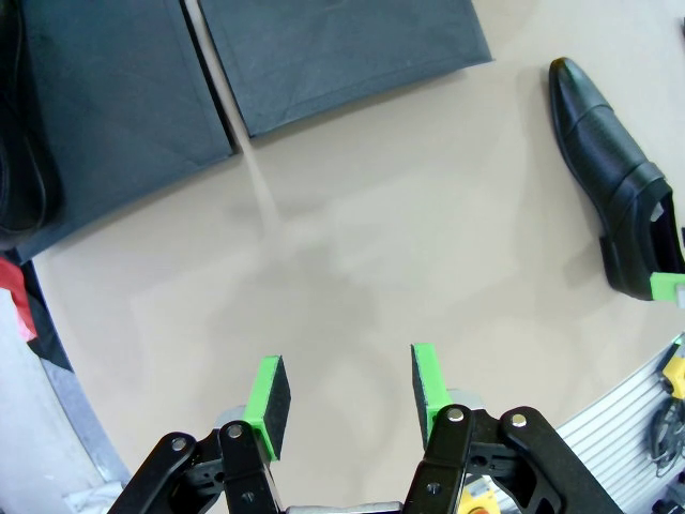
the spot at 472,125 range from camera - 35.2 cm.
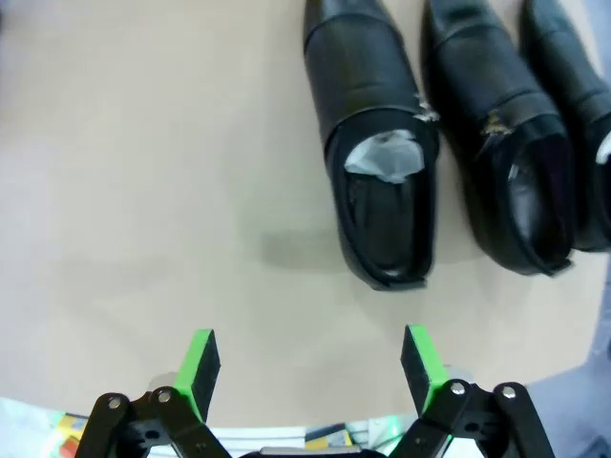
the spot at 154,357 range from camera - 33.7 cm.
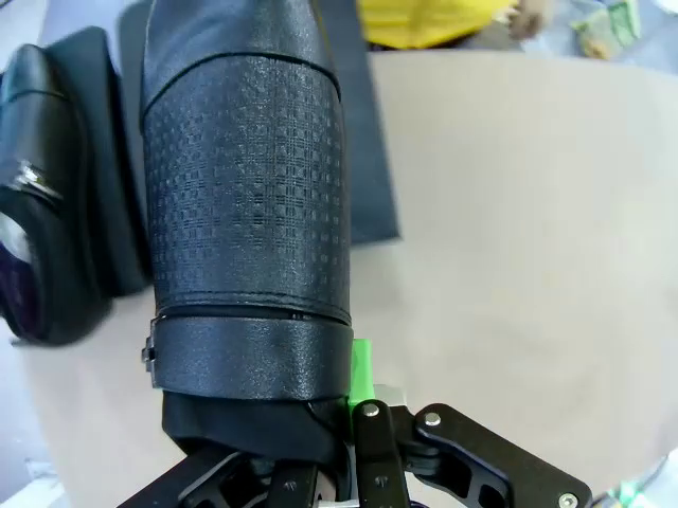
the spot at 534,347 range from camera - 38.5 cm.
